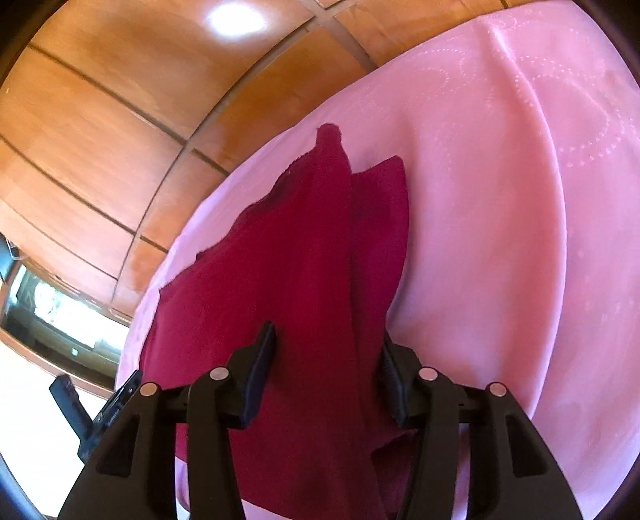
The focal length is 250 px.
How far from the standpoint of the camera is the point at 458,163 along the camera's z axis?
0.424 feet

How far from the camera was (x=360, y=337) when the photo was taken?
0.11 m

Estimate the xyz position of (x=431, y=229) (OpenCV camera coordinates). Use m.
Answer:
(0.065, -0.021, 0.128)

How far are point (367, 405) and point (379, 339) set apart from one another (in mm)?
30

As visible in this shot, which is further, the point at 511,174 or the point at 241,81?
the point at 241,81

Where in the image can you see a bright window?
[60, 316]

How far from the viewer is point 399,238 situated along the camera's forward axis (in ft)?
0.42

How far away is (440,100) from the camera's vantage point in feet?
0.52

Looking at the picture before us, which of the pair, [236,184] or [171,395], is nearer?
[171,395]

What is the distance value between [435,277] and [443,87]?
0.628 ft

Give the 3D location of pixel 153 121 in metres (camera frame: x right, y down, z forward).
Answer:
(-0.325, -0.292, 0.346)

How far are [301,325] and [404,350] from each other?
5.0 cm

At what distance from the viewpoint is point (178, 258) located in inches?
19.33

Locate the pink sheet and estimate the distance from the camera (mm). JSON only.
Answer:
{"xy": [500, 200], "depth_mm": 102}

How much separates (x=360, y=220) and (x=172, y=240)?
65.7cm

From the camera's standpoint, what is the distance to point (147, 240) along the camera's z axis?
24.02 inches

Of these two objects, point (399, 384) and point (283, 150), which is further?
point (283, 150)

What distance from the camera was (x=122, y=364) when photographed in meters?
0.66

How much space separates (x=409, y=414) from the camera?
0.204ft
